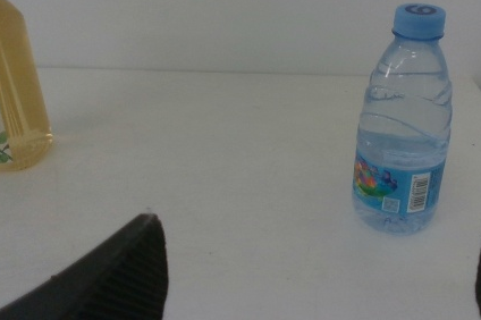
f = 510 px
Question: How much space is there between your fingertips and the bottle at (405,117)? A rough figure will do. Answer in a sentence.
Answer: The fingertips are 231 mm from the bottle at (405,117).

